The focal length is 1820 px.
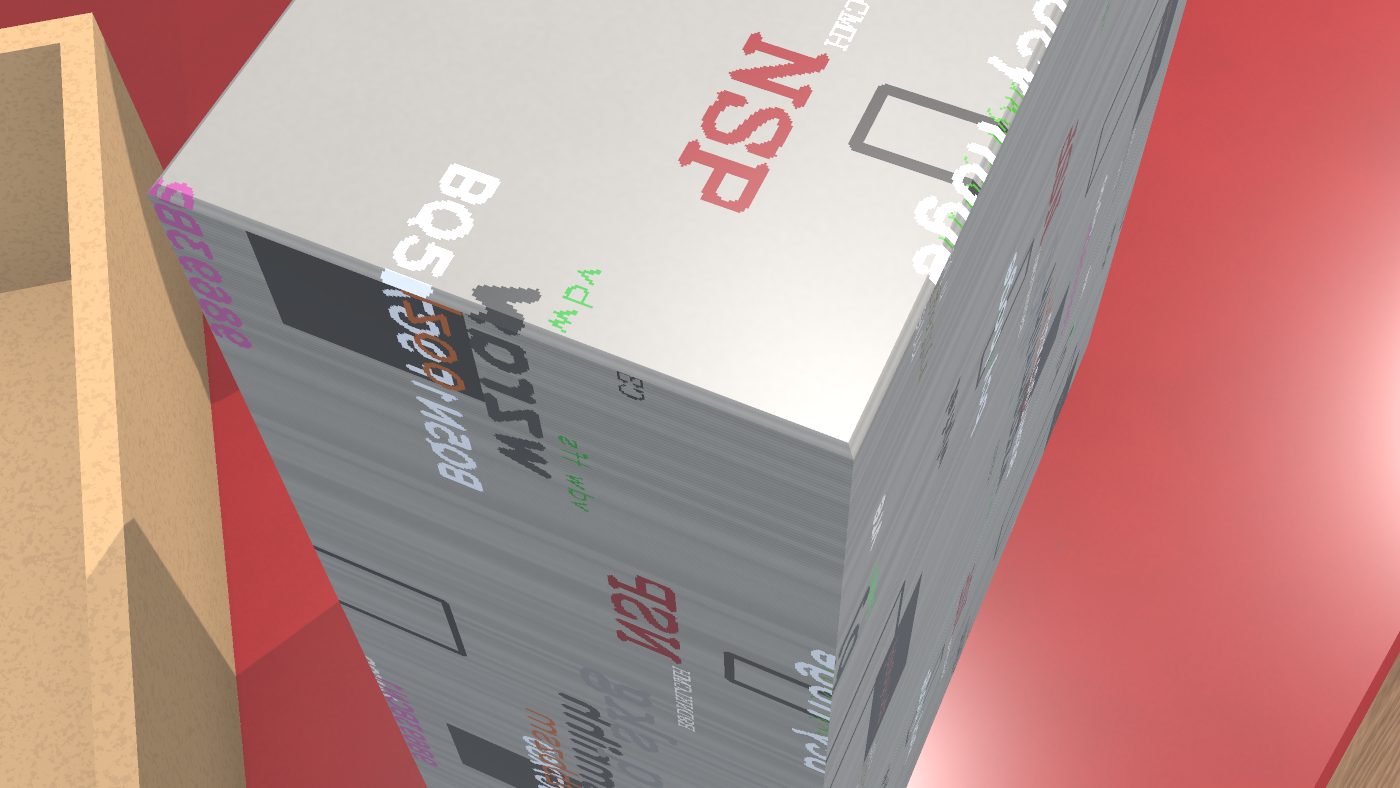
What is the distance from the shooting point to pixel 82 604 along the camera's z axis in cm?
36.4

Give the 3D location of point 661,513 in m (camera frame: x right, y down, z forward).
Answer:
(-0.003, 0.010, 0.159)

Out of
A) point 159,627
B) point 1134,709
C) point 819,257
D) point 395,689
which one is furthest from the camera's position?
point 1134,709

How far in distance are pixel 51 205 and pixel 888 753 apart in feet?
0.723

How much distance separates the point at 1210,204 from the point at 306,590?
0.709 feet

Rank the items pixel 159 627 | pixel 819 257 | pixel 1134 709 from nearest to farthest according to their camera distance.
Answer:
pixel 819 257 < pixel 159 627 < pixel 1134 709

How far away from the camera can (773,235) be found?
0.480ft

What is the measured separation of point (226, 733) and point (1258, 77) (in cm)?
27.5

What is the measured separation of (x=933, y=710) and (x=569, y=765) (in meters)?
0.118

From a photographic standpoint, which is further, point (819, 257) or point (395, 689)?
point (395, 689)

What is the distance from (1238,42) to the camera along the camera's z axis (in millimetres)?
436

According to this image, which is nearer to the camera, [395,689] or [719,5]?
[719,5]

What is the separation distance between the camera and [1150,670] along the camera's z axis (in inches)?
13.94

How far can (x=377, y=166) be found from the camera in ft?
0.495

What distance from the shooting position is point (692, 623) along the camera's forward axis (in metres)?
0.177

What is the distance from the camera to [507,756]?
245mm

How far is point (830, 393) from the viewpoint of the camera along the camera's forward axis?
0.454 ft

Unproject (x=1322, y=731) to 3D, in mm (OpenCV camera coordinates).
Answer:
(119, 64, 347)

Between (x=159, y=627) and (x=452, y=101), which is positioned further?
(x=159, y=627)

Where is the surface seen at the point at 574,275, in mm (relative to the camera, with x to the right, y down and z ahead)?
(-10, -9, 145)

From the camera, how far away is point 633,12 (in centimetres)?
15.9

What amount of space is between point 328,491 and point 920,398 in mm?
67

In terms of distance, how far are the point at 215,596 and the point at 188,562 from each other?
2.0 cm
